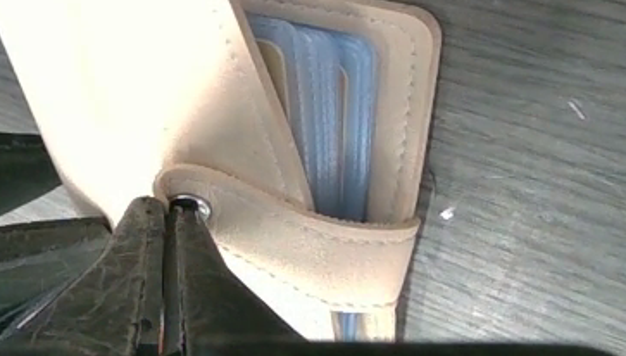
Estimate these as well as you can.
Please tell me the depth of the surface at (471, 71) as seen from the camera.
13 cm
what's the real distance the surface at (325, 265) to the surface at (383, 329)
2 cm
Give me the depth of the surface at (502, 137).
13 cm
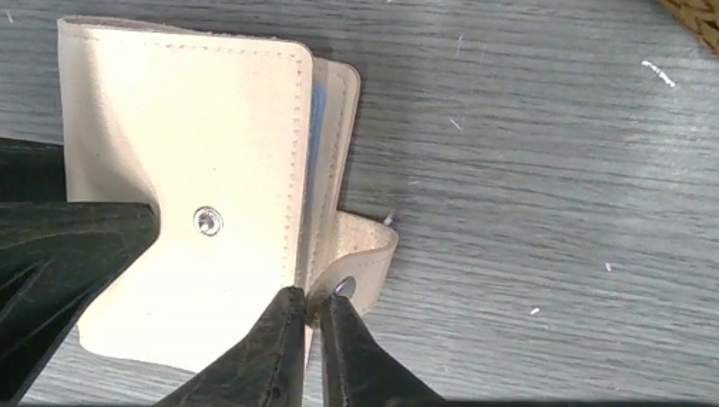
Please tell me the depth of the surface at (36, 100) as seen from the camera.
19 cm
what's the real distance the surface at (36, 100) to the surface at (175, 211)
6 cm
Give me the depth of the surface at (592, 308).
18 cm
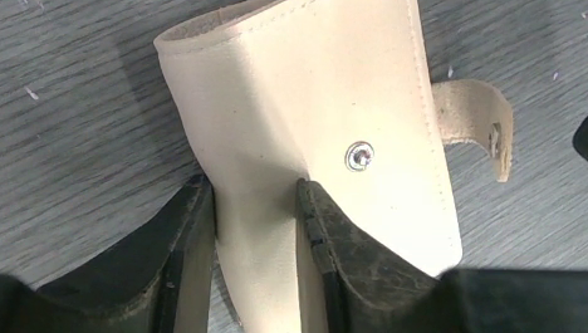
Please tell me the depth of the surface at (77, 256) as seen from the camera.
15 cm
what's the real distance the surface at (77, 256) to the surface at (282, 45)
8 cm
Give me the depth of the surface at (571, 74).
21 cm
